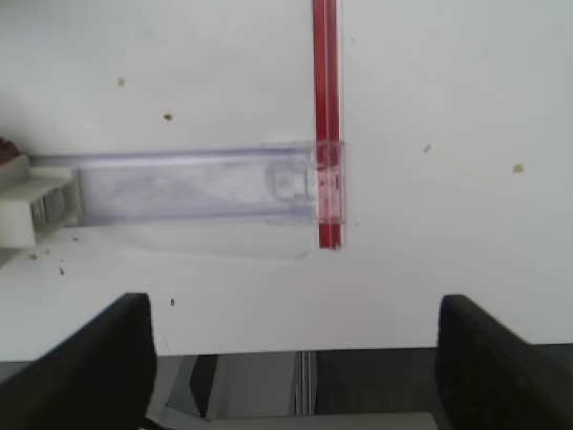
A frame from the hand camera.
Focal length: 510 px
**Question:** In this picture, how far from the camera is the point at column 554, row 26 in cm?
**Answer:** 20.9 cm

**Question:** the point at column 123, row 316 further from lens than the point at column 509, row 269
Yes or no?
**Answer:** no

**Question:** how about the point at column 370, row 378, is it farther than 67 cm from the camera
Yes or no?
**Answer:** yes

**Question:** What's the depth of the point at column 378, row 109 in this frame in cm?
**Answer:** 22.2 cm

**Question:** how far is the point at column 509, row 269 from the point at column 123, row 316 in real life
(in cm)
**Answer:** 20.0 cm

